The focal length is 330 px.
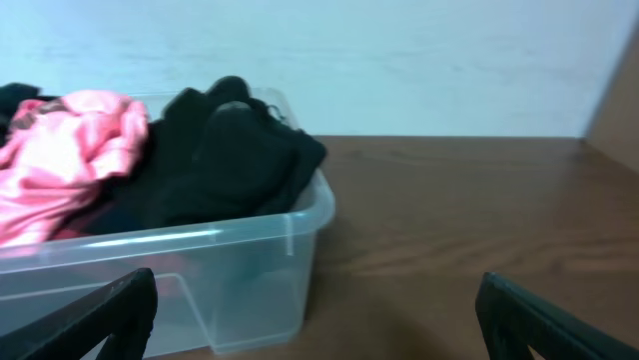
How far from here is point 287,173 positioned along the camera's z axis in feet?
0.69

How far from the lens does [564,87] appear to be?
0.60 m

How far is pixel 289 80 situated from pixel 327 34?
0.10 meters

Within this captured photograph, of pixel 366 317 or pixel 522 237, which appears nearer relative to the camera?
pixel 366 317

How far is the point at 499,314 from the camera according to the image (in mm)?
84

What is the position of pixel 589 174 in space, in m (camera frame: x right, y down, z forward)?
(0.441, -0.007, 0.518)

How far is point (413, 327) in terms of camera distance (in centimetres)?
27.7

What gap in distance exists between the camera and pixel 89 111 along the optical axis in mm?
255

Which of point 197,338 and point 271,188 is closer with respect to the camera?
point 271,188

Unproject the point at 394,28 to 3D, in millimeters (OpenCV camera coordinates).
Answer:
(130, -249, 536)

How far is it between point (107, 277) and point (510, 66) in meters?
0.66

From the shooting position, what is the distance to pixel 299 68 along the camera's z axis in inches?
22.02

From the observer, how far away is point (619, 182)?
0.50 meters

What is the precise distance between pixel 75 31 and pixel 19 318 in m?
0.50

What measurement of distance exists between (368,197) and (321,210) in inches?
10.27

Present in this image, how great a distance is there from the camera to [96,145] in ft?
0.78

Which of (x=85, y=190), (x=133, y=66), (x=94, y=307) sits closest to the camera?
(x=94, y=307)
